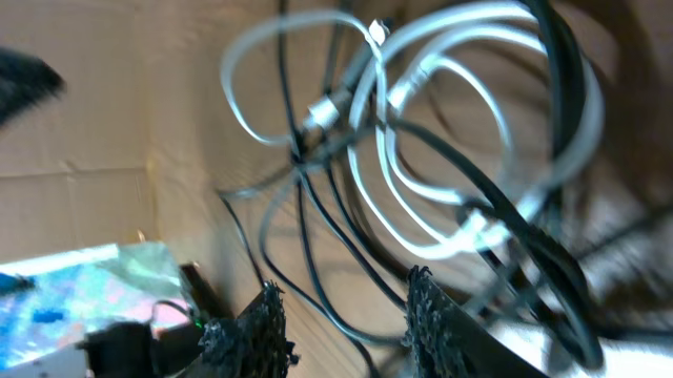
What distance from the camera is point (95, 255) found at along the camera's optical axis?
0.873m

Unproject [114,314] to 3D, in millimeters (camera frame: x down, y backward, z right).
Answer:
(342, -908, -589)

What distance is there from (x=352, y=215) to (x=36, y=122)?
873 mm

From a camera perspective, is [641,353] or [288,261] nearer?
[641,353]

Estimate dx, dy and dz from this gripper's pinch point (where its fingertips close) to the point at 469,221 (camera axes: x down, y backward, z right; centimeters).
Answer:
(-2.0, -5.6, 6.0)

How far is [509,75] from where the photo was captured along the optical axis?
5.09 inches

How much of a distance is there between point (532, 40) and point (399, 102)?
0.067 meters

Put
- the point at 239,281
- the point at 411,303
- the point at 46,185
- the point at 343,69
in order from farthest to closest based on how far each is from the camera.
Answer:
the point at 46,185 → the point at 239,281 → the point at 343,69 → the point at 411,303

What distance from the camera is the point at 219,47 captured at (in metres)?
0.384

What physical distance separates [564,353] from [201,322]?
18.98 inches

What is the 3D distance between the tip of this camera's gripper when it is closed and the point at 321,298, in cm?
18.0

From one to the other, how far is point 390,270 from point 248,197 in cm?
21.1

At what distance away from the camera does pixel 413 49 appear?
164mm

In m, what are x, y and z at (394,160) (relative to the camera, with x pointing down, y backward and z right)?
(-0.015, -0.184, 0.033)

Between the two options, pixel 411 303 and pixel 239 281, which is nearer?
pixel 411 303

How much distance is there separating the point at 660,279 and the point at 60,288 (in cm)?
111.5

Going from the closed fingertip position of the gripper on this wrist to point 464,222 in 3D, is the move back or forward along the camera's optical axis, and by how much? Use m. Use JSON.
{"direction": "forward", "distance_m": 0.059}

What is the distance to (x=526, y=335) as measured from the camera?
13.6cm

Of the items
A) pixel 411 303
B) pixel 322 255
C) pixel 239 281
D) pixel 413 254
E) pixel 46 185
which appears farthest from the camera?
pixel 46 185

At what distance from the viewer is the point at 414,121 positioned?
6.68 inches

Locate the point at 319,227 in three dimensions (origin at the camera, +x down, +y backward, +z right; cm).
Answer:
(3.0, -25.5, -1.1)

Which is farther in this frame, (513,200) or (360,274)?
(360,274)

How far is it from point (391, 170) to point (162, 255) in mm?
935

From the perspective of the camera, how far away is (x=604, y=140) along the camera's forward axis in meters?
0.108

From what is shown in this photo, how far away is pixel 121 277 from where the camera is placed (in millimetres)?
925

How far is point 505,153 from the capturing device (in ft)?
0.442

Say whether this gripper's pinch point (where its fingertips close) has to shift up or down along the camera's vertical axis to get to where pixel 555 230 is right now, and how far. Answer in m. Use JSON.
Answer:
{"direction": "up", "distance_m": 0.019}
